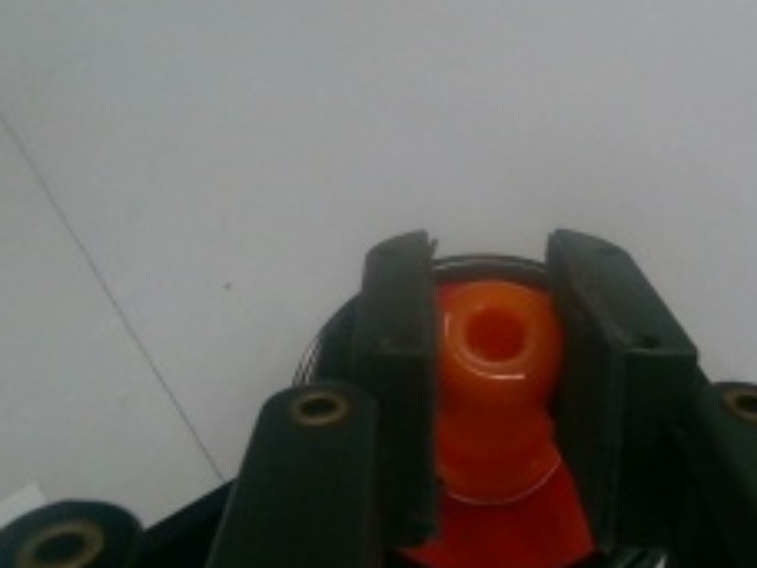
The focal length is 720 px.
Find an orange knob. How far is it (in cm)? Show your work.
Position in the image: (499, 347)
Endpoints: (498, 283), (498, 503)
Span in pixels = 503 - 283 = 220 px
Actual span ≈ 2.9 cm
Depth = focal length * actual span / span in pixels = 720 * 2.9 / 220 = 9.5 cm
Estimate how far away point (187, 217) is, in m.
0.17
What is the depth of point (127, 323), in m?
0.15
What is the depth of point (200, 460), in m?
0.13
